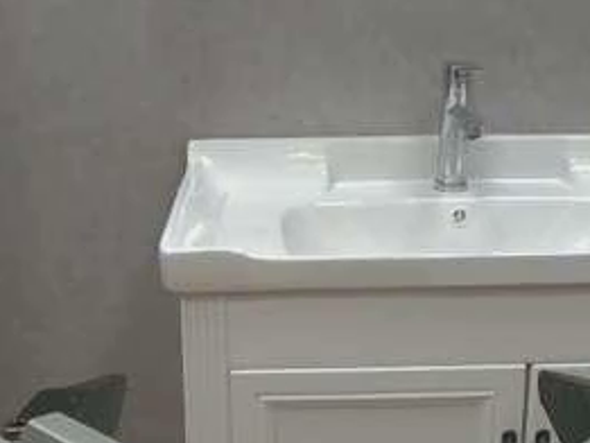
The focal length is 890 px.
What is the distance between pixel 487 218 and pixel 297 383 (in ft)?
1.479

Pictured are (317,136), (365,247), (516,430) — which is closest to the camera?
(516,430)

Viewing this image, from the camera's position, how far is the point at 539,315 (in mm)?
981

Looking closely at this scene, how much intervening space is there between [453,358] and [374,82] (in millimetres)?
527

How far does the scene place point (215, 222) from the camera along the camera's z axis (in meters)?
1.145

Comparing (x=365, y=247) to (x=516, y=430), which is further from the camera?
(x=365, y=247)

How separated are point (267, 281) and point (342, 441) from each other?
0.214 m

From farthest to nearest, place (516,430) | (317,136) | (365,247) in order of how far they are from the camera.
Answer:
(317,136) → (365,247) → (516,430)

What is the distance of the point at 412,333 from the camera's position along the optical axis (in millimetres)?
981

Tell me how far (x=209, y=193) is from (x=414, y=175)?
1.078 ft

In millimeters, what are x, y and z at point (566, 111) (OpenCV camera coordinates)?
(427, -173, 1392)

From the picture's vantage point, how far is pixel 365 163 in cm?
137.2

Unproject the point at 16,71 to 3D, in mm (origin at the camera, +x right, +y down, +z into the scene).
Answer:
(-424, -230, 1343)

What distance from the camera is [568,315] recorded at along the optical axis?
0.983m

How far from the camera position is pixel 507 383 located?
1.004 metres

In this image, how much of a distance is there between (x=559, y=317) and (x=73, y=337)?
81.7 centimetres

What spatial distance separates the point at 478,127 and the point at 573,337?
38.9 cm

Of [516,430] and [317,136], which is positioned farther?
[317,136]

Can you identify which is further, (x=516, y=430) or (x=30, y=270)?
(x=30, y=270)

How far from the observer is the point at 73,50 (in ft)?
4.387

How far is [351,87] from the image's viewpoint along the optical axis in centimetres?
136.8

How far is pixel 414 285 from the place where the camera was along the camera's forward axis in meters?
0.957

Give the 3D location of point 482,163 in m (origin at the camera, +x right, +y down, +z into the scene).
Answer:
(0.292, -0.091, 1.383)
